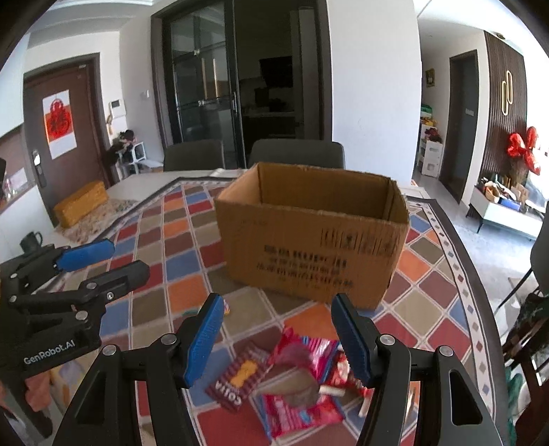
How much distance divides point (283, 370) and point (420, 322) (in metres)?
0.208

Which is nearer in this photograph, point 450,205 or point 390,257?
point 390,257

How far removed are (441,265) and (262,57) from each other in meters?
3.786

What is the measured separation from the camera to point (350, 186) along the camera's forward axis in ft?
1.085

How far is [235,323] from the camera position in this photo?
0.274m

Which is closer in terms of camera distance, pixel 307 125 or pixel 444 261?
pixel 444 261

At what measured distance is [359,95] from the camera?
3.749ft

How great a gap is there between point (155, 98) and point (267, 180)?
6.444 feet

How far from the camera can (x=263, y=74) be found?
301.4 cm

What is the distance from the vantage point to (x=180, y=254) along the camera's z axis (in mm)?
411

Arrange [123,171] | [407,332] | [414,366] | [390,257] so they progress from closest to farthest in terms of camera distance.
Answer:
[414,366] < [390,257] < [407,332] < [123,171]

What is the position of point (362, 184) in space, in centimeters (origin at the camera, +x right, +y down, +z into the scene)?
(13.8, -6.3, 32.2)

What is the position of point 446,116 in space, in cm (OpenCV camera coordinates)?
(260.0, -169.9, 223.7)

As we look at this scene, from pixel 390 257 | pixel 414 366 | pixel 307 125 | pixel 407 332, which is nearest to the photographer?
pixel 414 366

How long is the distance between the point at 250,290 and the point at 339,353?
16.9cm

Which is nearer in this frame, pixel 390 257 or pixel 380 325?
pixel 390 257

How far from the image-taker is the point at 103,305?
9.0 cm

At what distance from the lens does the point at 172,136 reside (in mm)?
1845

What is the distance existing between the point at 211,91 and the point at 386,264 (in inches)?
74.02

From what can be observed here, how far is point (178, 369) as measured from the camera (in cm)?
5.9

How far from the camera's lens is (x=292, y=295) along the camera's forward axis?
0.307 metres

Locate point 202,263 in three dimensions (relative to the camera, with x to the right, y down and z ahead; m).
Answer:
(-0.135, 0.075, 0.386)

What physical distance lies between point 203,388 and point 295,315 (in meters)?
0.160
